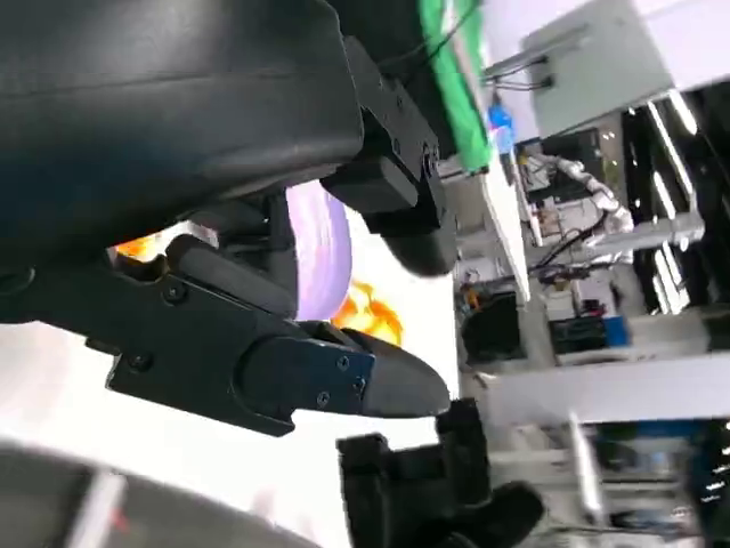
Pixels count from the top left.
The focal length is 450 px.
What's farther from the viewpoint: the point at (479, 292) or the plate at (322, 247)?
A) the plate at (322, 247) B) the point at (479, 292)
B
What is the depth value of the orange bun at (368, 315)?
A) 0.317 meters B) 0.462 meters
B
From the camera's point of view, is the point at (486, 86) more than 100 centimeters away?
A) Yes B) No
A
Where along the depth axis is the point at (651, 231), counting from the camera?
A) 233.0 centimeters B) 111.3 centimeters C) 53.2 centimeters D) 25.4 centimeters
A
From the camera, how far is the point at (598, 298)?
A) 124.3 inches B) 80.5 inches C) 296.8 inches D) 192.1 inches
D
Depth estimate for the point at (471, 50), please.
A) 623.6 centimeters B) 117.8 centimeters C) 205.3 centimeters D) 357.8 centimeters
B
